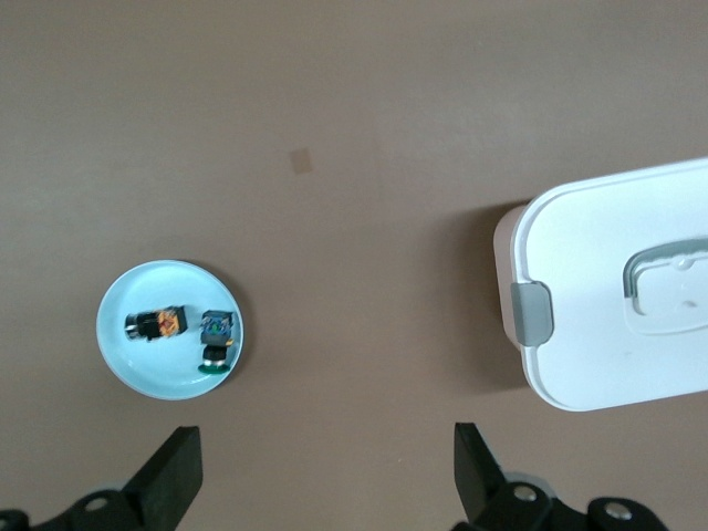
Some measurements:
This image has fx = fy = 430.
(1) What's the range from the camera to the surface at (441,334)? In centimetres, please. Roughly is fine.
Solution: The surface at (441,334) sits about 58 centimetres away.
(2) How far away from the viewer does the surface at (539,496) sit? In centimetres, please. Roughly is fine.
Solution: 10 centimetres from the camera.
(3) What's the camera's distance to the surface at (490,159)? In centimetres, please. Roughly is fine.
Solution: I'd estimate 55 centimetres.
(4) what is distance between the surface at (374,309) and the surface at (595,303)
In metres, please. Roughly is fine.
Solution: Approximately 0.26 metres.
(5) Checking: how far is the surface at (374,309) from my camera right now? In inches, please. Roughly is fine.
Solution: 23 inches or so.
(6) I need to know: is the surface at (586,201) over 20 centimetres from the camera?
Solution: yep
